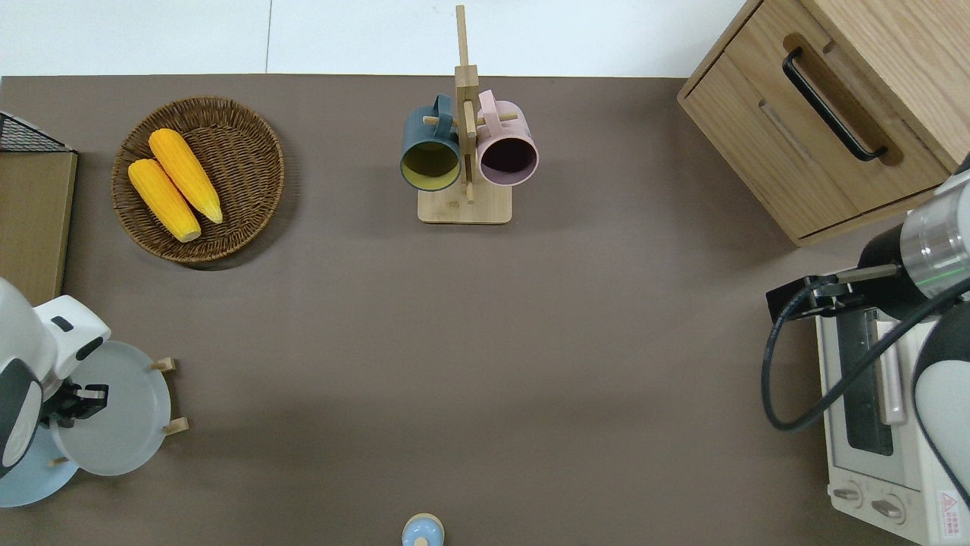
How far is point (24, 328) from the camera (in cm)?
44.7
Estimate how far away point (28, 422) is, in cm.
44.6
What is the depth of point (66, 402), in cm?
60.2
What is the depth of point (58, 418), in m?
0.624
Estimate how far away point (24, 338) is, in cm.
45.0
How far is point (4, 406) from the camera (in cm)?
41.5
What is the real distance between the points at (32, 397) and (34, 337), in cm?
5.6
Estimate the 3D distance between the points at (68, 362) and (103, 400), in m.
0.116
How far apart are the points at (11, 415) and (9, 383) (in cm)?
2.6
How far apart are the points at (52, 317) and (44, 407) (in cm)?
9.7
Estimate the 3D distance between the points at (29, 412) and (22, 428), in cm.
1.3
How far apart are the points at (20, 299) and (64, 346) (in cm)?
11.1
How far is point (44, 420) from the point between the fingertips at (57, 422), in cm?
2.9
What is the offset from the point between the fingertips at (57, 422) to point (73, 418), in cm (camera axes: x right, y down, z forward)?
3.0, -0.7, -1.3
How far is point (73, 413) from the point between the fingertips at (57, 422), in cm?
5.9
